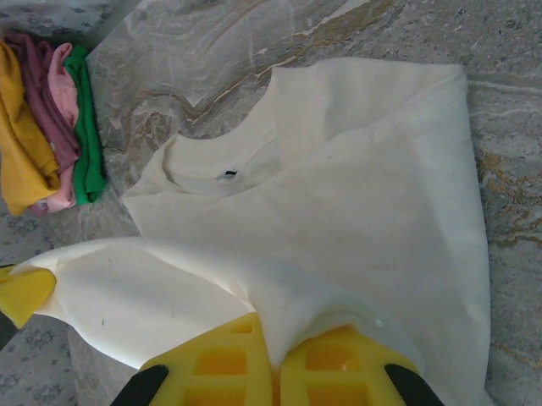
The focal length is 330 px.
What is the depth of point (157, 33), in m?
0.320
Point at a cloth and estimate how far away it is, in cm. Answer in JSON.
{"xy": [89, 182], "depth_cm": 42.3}
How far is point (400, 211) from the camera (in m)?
0.176
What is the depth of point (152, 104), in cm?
33.9
